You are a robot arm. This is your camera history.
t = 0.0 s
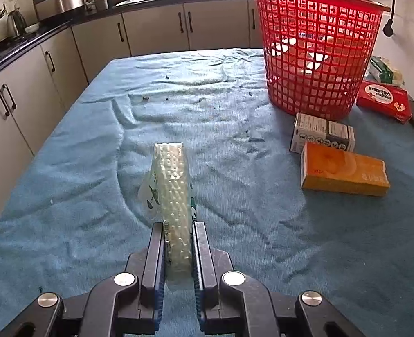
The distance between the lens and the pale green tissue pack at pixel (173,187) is 0.11 m.
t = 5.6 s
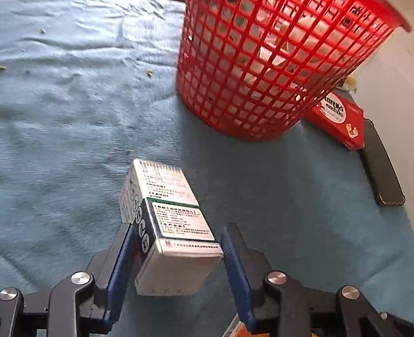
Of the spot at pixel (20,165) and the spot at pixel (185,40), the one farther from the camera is the spot at pixel (185,40).
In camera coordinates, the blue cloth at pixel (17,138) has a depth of 0.16 m.
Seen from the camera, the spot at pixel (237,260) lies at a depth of 0.09 m.
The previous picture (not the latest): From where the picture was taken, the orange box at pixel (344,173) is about 0.23 m away.
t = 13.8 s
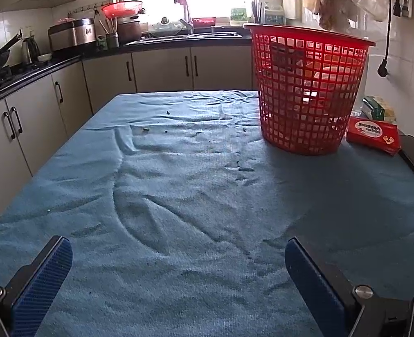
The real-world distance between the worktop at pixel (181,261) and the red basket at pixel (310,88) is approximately 0.26 m.
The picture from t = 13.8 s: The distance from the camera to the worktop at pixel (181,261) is 0.21 m.
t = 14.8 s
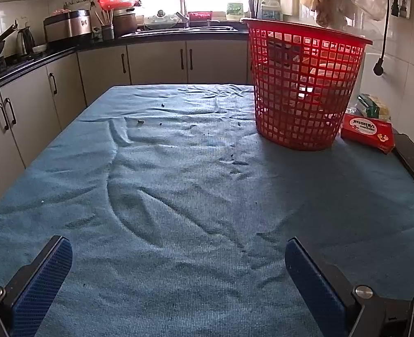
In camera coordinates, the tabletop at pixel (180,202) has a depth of 0.27 m.
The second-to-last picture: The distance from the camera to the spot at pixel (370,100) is 0.50 m.
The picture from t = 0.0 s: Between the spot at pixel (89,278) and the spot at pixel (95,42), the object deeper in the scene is the spot at pixel (95,42).
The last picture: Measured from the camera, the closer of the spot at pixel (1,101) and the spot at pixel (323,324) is the spot at pixel (323,324).
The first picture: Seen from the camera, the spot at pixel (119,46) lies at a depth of 1.35 m.
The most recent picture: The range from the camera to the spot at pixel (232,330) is 0.15 m.
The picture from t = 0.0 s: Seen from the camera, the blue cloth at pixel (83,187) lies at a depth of 0.26 m.
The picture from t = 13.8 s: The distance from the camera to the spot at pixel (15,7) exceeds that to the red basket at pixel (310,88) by 0.76 m.
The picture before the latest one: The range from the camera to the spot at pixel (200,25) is 1.70 m.
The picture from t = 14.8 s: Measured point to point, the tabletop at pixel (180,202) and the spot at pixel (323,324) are 0.21 m apart.
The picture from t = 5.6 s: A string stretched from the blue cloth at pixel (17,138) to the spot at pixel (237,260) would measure 0.19 m.
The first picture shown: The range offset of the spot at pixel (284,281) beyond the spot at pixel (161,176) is 0.06 m.
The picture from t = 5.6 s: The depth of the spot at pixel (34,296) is 0.06 m.
